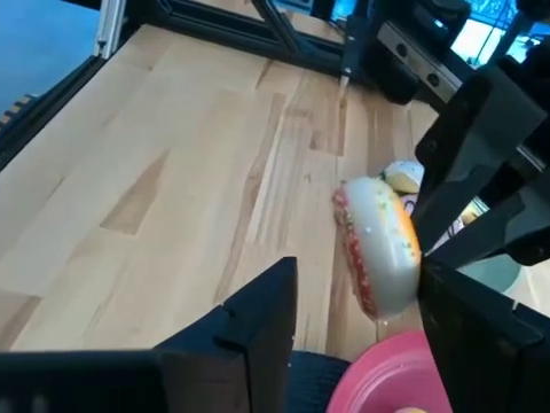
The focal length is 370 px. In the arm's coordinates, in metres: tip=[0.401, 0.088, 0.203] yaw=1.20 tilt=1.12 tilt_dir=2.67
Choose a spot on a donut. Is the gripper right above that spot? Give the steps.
Donut: pixel (379, 243)
Going straight down, the gripper lands at: (361, 271)
Error right in the image ≈ 0.002 m
Error up in the image ≈ 0.002 m
Image right, in the arm's axes = (cos(yaw), sin(yaw)) = (cos(1.20), sin(1.20)) = (0.362, 0.932)
Image up, in the arm's axes = (-sin(yaw), cos(yaw)) = (-0.932, 0.362)
Move = error right × image right + error up × image up = 0.002 × (0.362, 0.932) + 0.002 × (-0.932, 0.362) = (-0.001, 0.003) m
New position = tip + move = (0.401, 0.088) + (-0.001, 0.003) = (0.400, 0.091) m
Length of the move = √((-0.001)² + 0.003²) = 0.003 m
Lined up (within 0.02 m)? 0.003 < 0.02, so yes
